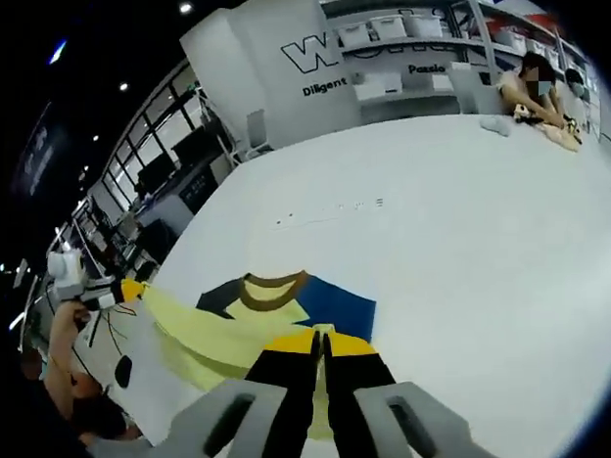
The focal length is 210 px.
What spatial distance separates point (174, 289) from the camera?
43.2cm

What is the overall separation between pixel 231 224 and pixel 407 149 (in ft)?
1.79

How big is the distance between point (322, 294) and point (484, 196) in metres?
0.36

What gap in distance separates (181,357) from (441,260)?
1.498 ft

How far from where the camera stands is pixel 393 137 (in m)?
0.61

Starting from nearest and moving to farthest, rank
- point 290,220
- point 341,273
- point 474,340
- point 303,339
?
1. point 303,339
2. point 474,340
3. point 341,273
4. point 290,220

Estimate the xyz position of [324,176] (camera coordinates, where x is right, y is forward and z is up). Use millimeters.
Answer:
(52, 552, 143)

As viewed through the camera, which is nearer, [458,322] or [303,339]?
[303,339]

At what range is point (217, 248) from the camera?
487 millimetres

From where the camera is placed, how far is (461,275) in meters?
0.22

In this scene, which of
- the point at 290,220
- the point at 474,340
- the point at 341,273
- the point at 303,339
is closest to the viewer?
the point at 303,339

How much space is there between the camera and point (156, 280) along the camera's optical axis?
1.651ft

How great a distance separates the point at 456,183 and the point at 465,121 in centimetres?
50.9

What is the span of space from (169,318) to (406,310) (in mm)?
329

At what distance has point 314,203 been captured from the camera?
469 millimetres

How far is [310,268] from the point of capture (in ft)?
1.09

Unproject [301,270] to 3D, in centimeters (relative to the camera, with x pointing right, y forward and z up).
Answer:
(-0.7, 33.5, -6.8)

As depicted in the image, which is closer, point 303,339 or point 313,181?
point 303,339

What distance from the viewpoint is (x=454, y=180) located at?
0.35 metres

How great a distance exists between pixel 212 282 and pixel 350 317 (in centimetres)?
29.7

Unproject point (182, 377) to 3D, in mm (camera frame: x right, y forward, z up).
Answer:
(-217, 241, -253)

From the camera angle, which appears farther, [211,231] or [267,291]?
[211,231]

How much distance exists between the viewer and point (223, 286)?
368mm
